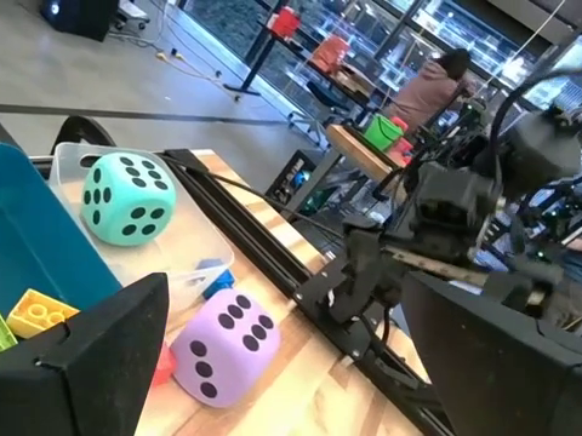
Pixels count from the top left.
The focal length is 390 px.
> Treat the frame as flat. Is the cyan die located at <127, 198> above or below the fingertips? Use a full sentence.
In the frame, the cyan die located at <127, 198> is above the fingertips.
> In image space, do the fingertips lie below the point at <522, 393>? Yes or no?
No.
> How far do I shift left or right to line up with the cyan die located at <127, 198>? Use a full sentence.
The lateral move that lines the hand up with the cyan die located at <127, 198> is 146mm left.
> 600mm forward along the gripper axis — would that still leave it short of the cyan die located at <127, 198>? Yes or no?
No
